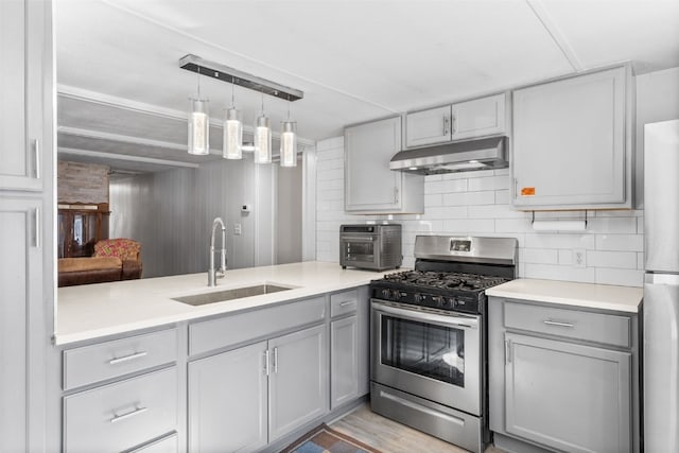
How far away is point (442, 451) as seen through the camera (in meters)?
2.32

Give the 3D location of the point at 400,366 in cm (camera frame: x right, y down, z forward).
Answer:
(41, 94, 264)

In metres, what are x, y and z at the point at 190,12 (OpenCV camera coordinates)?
(-0.61, -0.88, 1.61)

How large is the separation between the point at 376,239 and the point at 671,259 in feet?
6.02

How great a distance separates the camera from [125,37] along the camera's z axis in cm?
178

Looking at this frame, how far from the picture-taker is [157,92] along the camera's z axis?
8.20 ft

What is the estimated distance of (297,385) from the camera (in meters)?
2.31

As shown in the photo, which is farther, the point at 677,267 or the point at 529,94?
the point at 529,94

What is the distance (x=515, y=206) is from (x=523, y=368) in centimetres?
98

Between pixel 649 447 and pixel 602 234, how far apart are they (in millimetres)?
1209

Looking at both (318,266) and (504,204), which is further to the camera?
(318,266)

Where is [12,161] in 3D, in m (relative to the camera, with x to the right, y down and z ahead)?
(-1.10, -0.22, 1.32)

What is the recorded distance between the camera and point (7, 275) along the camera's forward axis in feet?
4.30

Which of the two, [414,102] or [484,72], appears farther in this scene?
[414,102]

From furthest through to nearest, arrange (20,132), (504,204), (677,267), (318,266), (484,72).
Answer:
1. (318,266)
2. (504,204)
3. (484,72)
4. (677,267)
5. (20,132)

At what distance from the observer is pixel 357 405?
2855mm

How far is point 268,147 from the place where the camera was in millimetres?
2285

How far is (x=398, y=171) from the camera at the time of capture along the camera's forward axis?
3.10 metres

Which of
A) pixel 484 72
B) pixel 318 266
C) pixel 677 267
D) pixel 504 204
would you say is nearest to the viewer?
pixel 677 267

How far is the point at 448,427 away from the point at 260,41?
2.40m

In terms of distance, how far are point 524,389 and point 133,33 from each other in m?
2.67

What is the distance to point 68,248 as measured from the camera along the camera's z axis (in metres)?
4.04

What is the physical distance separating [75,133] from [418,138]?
9.19ft
